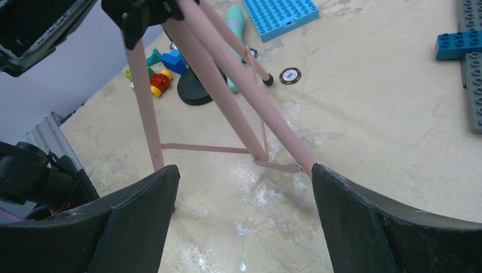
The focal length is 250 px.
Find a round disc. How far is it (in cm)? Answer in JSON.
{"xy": [290, 75], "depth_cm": 44.8}
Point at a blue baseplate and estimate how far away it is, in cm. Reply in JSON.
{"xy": [278, 15], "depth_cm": 52.3}
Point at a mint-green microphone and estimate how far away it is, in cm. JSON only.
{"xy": [235, 14], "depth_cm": 54.6}
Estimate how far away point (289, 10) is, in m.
0.521
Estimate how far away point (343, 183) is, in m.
0.111
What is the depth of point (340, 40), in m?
0.456
